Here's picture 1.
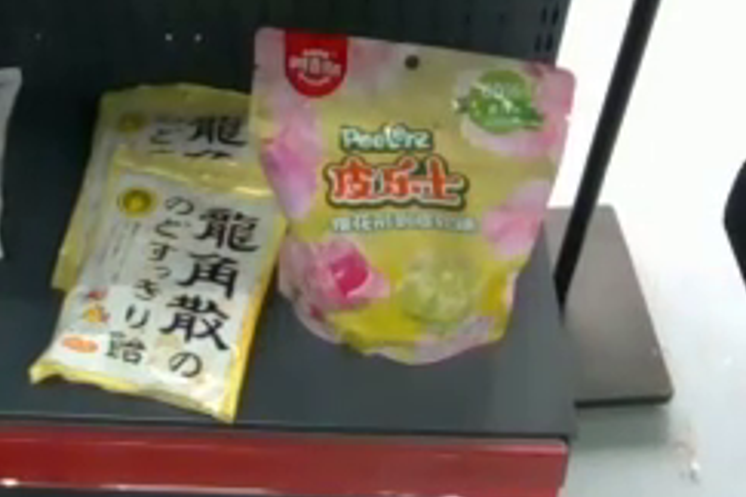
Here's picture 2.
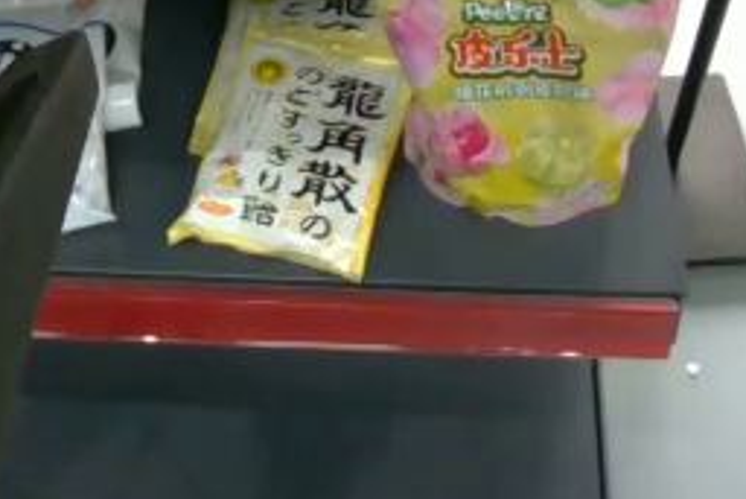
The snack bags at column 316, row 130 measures 0.120 m across.
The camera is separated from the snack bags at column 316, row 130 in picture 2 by 0.666 m.
